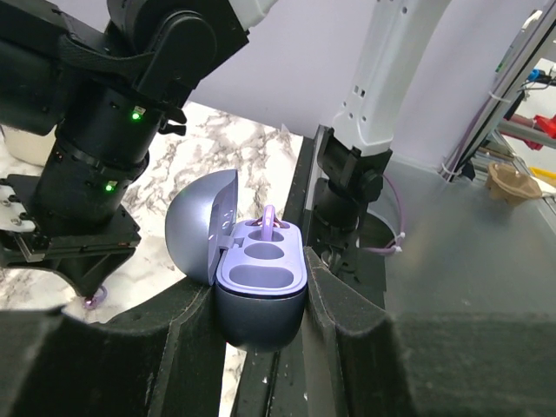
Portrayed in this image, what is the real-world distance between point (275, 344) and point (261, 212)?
1.335ft

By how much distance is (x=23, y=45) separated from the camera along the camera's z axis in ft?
0.572

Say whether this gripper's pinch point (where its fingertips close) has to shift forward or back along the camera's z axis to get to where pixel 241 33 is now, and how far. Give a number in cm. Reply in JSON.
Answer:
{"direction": "forward", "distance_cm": 6.7}

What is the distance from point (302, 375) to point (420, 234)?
330 millimetres

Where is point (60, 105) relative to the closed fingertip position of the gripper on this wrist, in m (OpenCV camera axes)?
(-0.122, -0.081, 0.047)

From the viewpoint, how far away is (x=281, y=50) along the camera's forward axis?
0.667 m

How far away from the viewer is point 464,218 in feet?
2.068

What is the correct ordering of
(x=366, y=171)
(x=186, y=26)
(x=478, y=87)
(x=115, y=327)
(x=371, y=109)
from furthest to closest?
(x=478, y=87) → (x=366, y=171) → (x=371, y=109) → (x=186, y=26) → (x=115, y=327)

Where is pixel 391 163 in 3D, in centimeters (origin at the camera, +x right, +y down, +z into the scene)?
(23.5, -10.3, 71.8)

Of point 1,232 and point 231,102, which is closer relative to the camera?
point 1,232

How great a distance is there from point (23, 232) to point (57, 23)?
13.0 cm

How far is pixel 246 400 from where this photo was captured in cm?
30.6

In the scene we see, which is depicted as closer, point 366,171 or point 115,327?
point 115,327

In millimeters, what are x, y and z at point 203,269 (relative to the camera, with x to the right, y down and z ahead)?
(-21, 16, 94)

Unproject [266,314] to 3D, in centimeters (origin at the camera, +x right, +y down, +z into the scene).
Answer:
(-0.4, 2.8, 9.2)

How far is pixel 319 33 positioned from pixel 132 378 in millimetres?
694

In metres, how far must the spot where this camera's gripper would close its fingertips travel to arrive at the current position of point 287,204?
0.383

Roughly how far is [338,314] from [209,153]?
53.5cm

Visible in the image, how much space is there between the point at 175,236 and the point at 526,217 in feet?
2.629

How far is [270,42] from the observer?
0.660 meters

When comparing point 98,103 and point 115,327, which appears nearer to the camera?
point 115,327

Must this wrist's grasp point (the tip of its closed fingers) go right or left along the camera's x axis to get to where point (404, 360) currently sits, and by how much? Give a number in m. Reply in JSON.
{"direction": "right", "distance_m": 0.020}

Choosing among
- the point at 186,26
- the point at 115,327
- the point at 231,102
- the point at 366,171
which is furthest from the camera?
the point at 231,102

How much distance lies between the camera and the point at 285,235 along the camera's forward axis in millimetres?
127

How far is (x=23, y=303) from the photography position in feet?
1.044

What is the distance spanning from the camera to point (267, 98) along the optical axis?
732mm

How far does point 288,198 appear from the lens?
0.543 m
